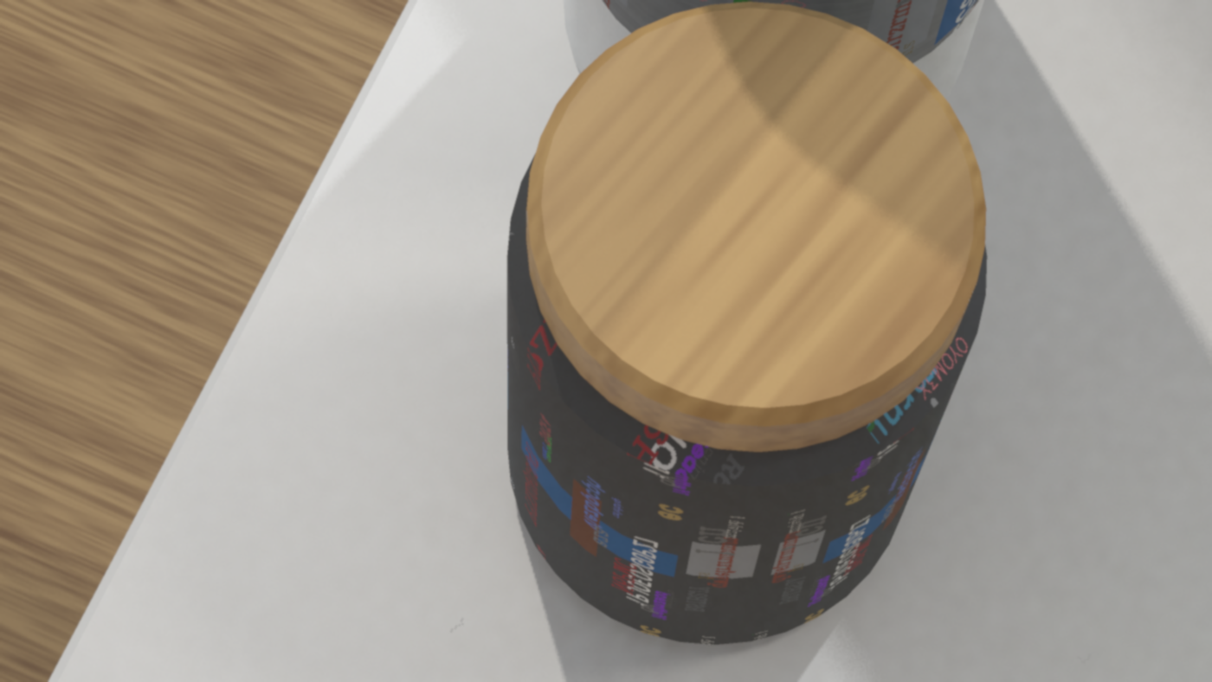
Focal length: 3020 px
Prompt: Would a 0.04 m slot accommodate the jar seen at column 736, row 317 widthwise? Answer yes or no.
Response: no

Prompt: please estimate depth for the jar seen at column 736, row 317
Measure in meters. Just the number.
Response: 0.414

